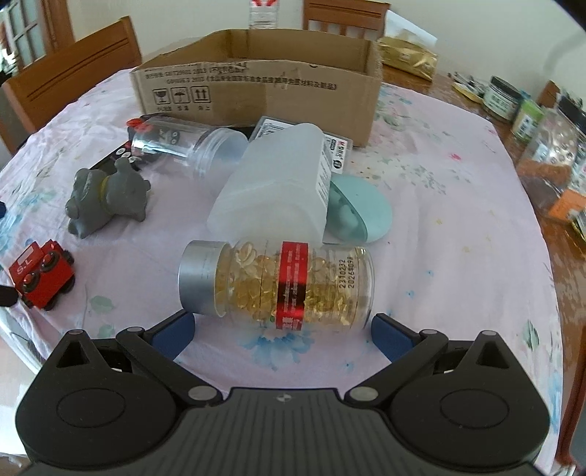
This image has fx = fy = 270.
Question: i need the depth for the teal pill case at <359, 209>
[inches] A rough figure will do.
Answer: Approx. 7in.

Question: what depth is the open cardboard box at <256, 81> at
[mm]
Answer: Approx. 203mm.

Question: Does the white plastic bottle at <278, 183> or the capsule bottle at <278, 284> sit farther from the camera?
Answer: The white plastic bottle.

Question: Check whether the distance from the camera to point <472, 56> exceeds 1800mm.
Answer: Nope.

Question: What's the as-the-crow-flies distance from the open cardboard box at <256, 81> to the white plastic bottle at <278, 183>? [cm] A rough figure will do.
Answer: Approx. 13cm.

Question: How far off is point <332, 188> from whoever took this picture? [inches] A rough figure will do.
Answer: Approx. 7in.

